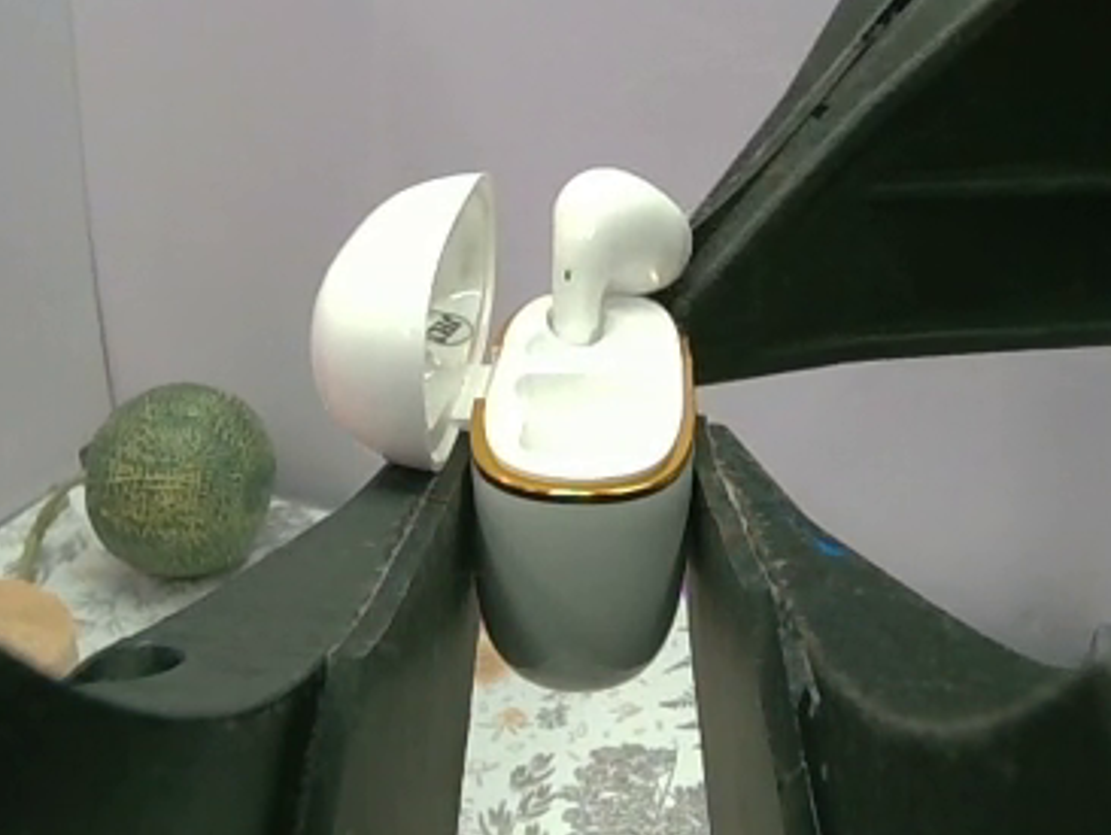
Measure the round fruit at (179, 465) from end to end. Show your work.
Real size ≈ 11.7 cm
Edge pixels: (179, 387), (179, 578)
Size in pixels = 578 - 387 = 191 px
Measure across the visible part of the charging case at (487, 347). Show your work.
Real size ≈ 5.2 cm
Edge pixels: (386, 204), (674, 611)
Size in pixels = √((674 - 386)² + (611 - 204)²) = 499 px
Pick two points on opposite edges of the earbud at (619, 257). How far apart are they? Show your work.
Real size ≈ 1.8 cm
Edge pixels: (552, 255), (686, 259)
Size in pixels = √((686 - 552)² + (259 - 255)²) = 134 px
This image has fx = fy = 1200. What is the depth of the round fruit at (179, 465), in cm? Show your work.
Distance from the camera = focal length × real size / size in pixels = 1200 × 11.7 / 191 = 73.5 cm
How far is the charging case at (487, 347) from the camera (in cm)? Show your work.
Distance from the camera = focal length × real size / size in pixels = 1200 × 5.2 / 499 = 12.5 cm
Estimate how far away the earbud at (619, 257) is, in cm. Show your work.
Distance from the camera = focal length × real size / size in pixels = 1200 × 1.8 / 134 = 16.1 cm
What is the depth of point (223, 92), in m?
0.82
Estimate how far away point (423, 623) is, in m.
0.09
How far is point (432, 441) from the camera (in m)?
0.12
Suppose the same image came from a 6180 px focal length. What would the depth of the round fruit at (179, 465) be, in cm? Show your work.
Distance from the camera = focal length × real size / size in pixels = 6180 × 11.7 / 191 = 378.6 cm
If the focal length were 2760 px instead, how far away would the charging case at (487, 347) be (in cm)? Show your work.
Distance from the camera = focal length × real size / size in pixels = 2760 × 5.2 / 499 = 28.8 cm
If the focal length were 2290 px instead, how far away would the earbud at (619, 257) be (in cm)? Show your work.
Distance from the camera = focal length × real size / size in pixels = 2290 × 1.8 / 134 = 30.8 cm
